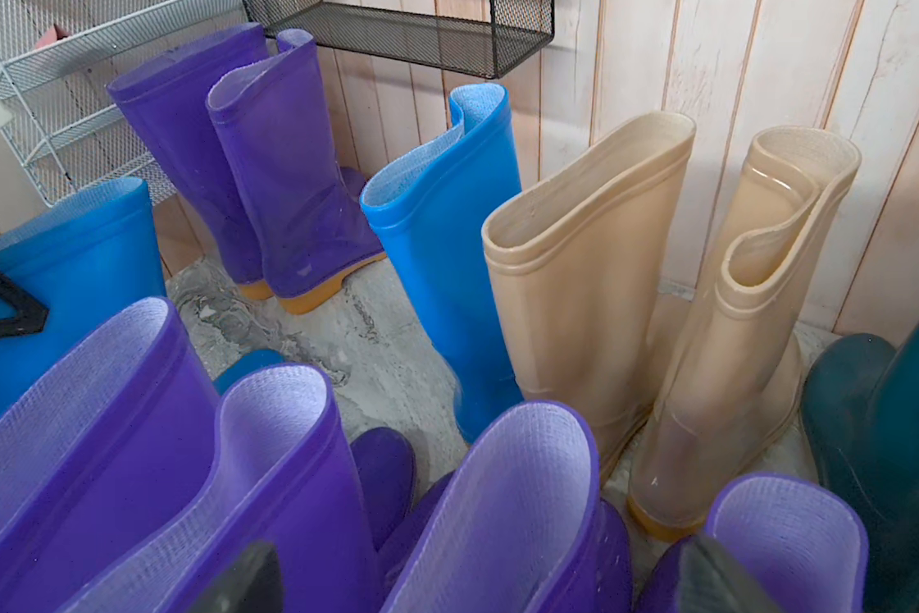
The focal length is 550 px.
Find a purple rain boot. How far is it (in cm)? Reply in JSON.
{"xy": [266, 98], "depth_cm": 50.6}
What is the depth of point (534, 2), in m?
0.53
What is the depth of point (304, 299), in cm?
65.8
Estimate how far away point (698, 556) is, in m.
0.09
